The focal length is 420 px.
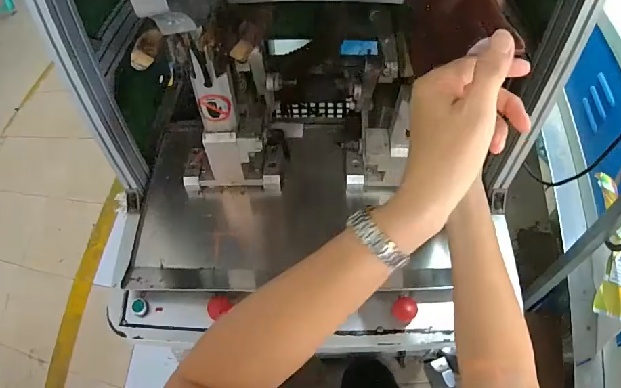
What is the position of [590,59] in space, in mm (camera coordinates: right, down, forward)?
(735, -382, 891)

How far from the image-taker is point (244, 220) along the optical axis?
829mm

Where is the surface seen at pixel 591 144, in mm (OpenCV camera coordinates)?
(684, -136, 855)

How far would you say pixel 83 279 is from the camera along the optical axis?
159.2cm

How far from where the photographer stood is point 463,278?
1.438 ft

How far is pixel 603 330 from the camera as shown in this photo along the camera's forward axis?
712 millimetres

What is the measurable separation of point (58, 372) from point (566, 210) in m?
1.882

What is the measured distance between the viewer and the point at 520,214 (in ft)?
5.673

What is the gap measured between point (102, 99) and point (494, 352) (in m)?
0.648

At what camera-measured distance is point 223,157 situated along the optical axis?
2.273ft

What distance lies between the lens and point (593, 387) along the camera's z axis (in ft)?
2.100

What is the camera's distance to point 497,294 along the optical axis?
16.26 inches

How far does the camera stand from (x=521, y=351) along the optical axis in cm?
38.0

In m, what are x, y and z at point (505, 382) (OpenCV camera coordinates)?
(0.199, 0.193, 0.363)
